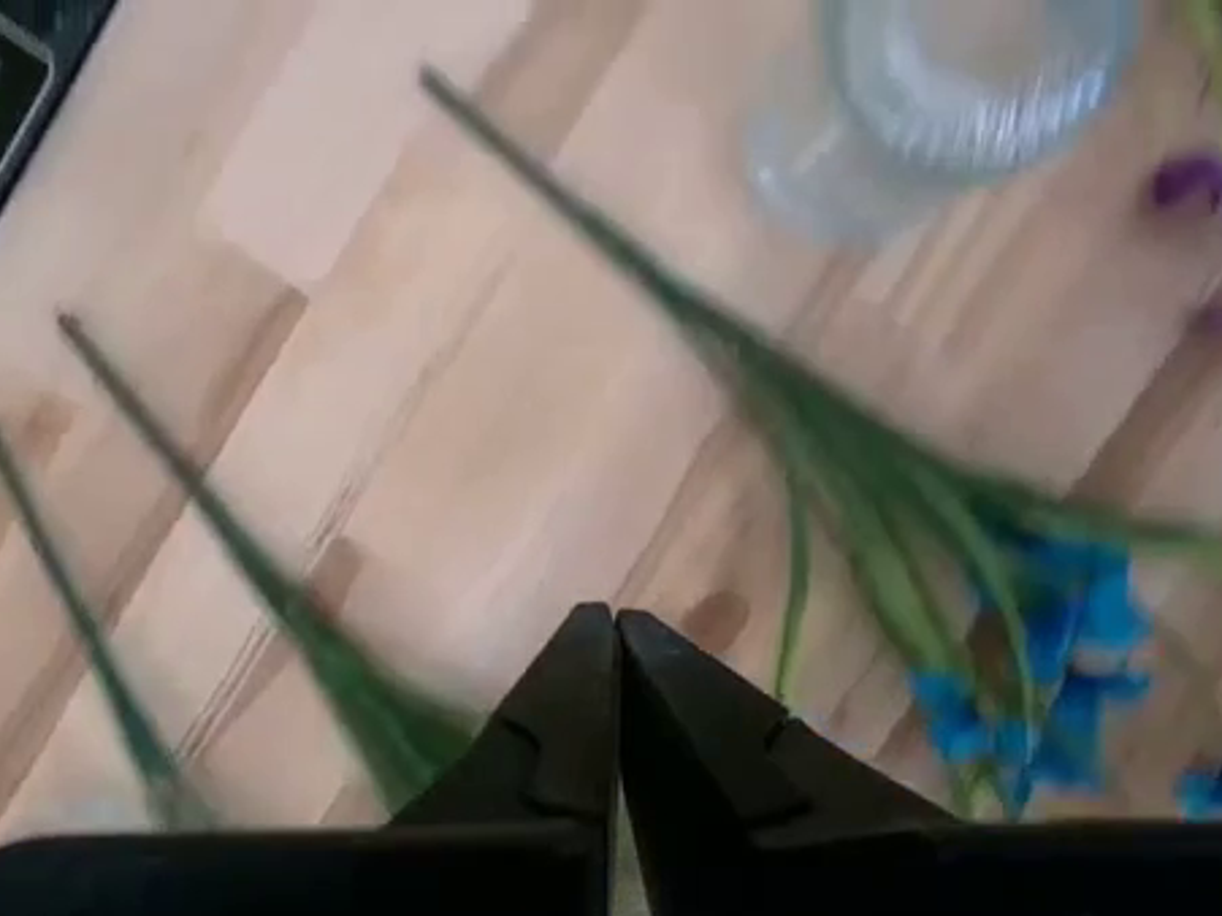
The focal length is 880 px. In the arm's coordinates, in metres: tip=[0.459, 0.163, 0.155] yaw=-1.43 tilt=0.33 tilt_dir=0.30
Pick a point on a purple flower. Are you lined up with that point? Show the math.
Purple flower: pixel (1196, 174)
Going straight down, the gripper lands at: (607, 534)
Error right in the image ≈ 0.155 m
Error up in the image ≈ 0.099 m
Image right, in the arm's axes = (cos(yaw), sin(yaw)) = (cos(-1.43), sin(-1.43)) = (0.140, -0.990)
Image up, in the arm's axes = (-sin(yaw), cos(yaw)) = (0.990, 0.140)
Move = error right × image right + error up × image up = 0.155 × (0.140, -0.990) + 0.099 × (0.990, 0.140) = (0.120, -0.140) m
Target = tip + move = (0.459, 0.163) + (0.120, -0.140) = (0.579, 0.023) m
Length of the move = √(0.120² + (-0.140)²) = 0.184 m
Lined up (within 0.02 m)? 0.184 ≥ 0.02, so no
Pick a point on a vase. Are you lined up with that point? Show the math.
Vase: pixel (933, 93)
Going straight down, the gripper lands at: (607, 534)
Error right in the image ≈ 0.057 m
Error up in the image ≈ 0.089 m
Image right, in the arm's axes = (cos(yaw), sin(yaw)) = (cos(-1.43), sin(-1.43)) = (0.140, -0.990)
Image up, in the arm's axes = (-sin(yaw), cos(yaw)) = (0.990, 0.140)
Move = error right × image right + error up × image up = 0.057 × (0.140, -0.990) + 0.089 × (0.990, 0.140) = (0.096, -0.044) m
Target = tip + move = (0.459, 0.163) + (0.096, -0.044) = (0.555, 0.119) m
Length of the move = √(0.096² + (-0.044)²) = 0.106 m
Lined up (within 0.02 m)? 0.106 ≥ 0.02, so no
